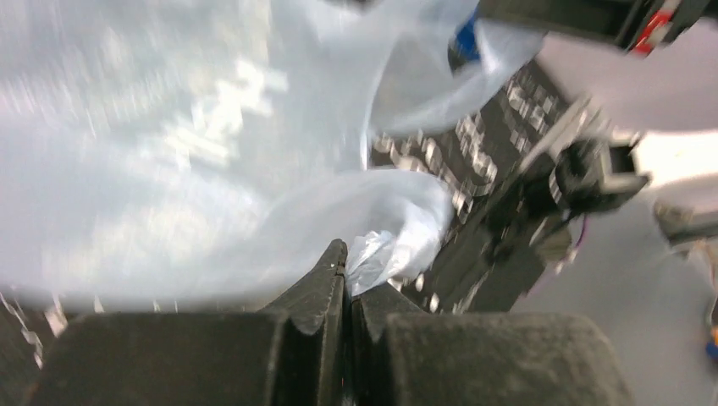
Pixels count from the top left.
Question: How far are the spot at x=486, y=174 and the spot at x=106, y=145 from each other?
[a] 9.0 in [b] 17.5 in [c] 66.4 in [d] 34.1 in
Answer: [b]

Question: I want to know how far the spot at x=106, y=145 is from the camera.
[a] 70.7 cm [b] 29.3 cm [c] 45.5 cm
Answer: [b]

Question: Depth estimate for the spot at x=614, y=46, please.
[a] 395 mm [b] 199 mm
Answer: [b]

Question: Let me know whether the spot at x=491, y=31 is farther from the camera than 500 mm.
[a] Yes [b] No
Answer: [b]

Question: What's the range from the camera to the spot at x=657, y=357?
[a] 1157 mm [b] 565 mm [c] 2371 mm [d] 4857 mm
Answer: [b]

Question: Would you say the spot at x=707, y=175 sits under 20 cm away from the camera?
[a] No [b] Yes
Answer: [a]

